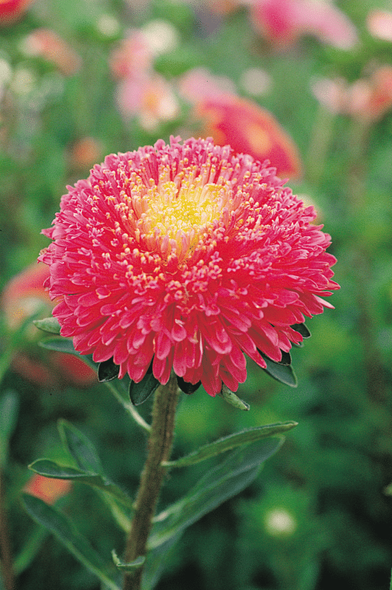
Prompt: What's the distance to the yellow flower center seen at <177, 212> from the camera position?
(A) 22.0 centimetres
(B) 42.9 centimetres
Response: A

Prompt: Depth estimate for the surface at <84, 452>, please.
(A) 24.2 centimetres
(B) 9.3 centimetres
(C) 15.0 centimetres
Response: A

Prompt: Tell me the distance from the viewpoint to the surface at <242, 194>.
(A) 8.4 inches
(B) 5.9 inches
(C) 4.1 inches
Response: A

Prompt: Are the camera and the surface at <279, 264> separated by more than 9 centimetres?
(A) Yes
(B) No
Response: A

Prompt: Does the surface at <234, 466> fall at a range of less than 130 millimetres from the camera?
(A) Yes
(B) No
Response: B

